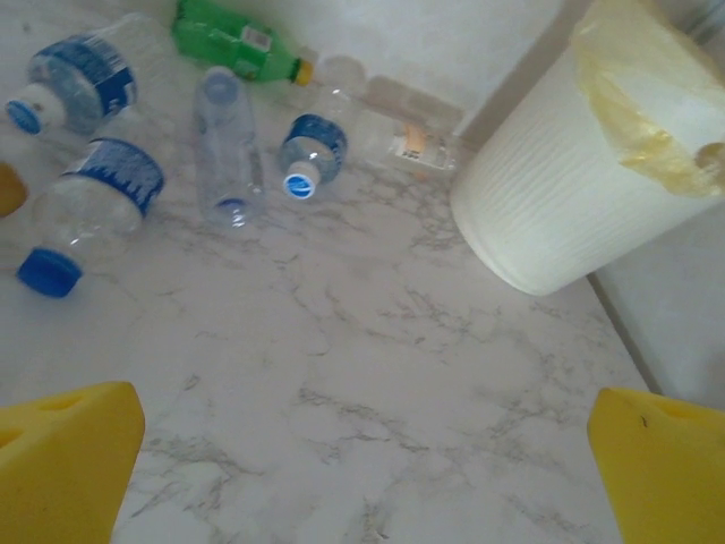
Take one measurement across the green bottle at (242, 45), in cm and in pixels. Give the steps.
Real span ≈ 14.6 cm
Edge pixels: (174, 18), (302, 69)
Span in pixels = sqrt((302 - 174)^2 + (69 - 18)^2) = 138 px
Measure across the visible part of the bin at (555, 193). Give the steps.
Real span ≈ 31.0 cm
Edge pixels: (513, 286), (699, 49)
Span in pixels = sqrt((699 - 513)^2 + (286 - 49)^2) = 301 px
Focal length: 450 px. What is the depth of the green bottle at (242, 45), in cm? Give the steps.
Depth = focal length * real span / span in pixels = 450 * 14.6 / 138 = 47.6 cm
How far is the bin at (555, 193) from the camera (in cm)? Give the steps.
Depth = focal length * real span / span in pixels = 450 * 31.0 / 301 = 46.3 cm
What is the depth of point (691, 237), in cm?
67.1
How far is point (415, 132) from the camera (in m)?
0.563
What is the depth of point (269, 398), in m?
0.328
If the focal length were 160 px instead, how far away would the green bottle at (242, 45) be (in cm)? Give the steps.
Depth = focal length * real span / span in pixels = 160 * 14.6 / 138 = 16.9 cm
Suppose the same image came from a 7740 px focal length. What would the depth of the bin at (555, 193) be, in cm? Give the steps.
Depth = focal length * real span / span in pixels = 7740 * 31.0 / 301 = 797.1 cm
